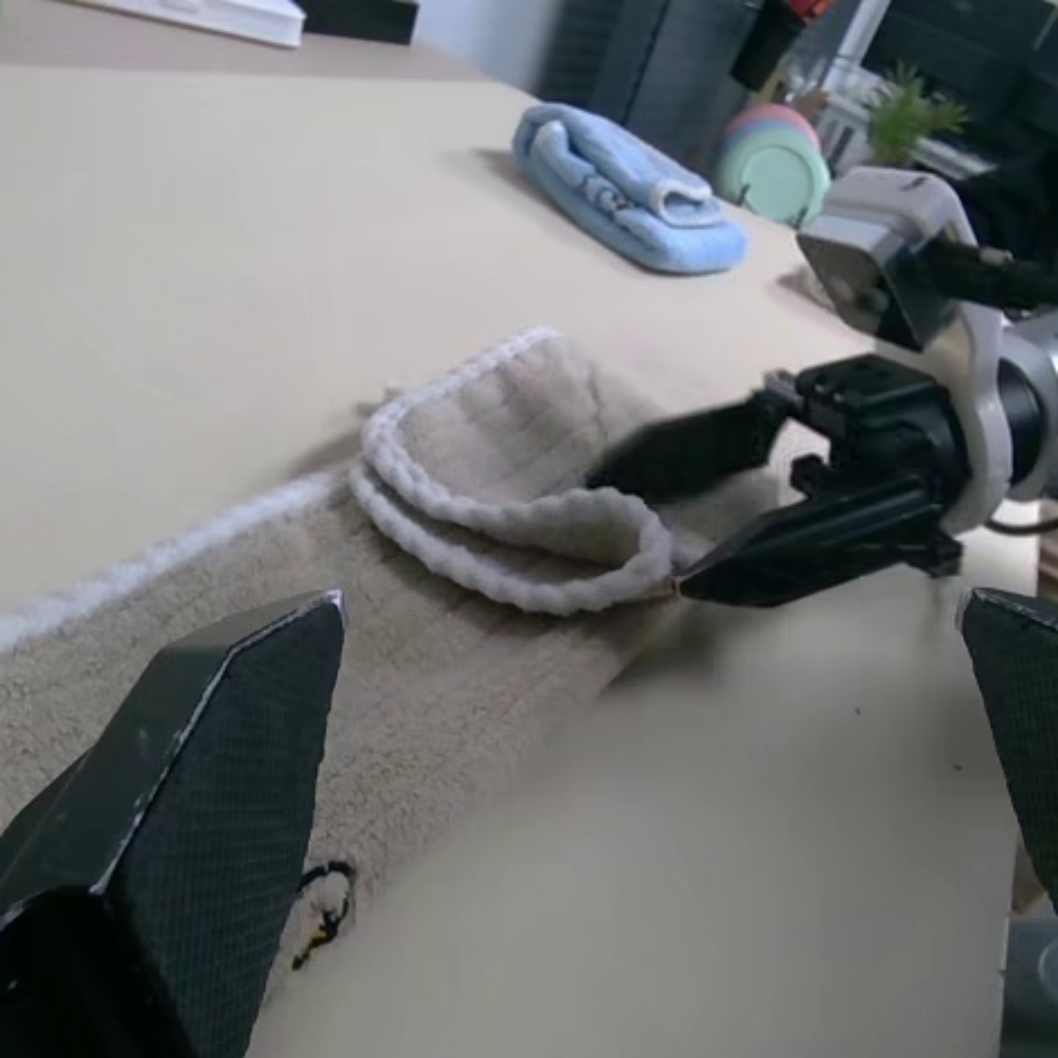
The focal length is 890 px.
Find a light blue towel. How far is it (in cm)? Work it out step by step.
Pixel: (653, 212)
Edge pixels: (520, 125), (736, 265)
Apparent span = √((736 - 520)² + (265 - 125)²) = 257 px
Actual span ≈ 18.4 cm
Depth = focal length × actual span / apparent span = 890 × 18.4 / 257 = 63.7 cm
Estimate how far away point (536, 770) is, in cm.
21.9
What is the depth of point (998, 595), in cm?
9.5
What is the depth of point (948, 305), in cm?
25.8
